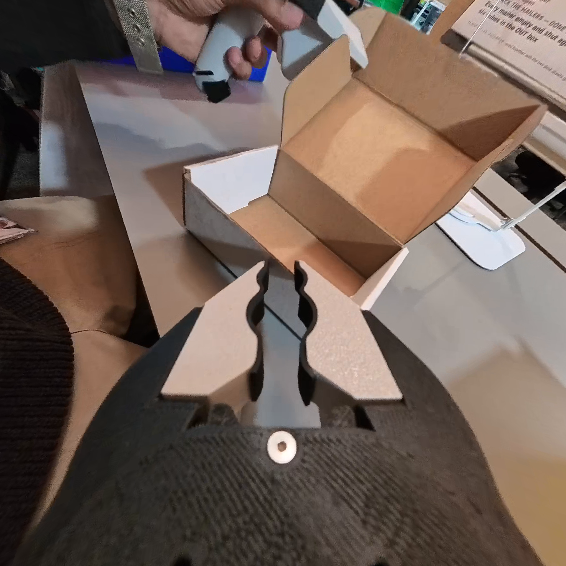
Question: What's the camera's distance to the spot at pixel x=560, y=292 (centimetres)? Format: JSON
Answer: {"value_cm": 34.9}

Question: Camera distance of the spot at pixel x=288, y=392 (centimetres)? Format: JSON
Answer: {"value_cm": 16.4}

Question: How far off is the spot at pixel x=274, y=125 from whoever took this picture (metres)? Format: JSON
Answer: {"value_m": 0.356}

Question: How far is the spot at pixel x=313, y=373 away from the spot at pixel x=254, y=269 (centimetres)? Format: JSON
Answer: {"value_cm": 6.4}

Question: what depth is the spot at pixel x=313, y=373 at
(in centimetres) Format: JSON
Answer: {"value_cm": 7.0}

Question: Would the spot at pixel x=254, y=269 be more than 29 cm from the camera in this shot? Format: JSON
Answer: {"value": false}

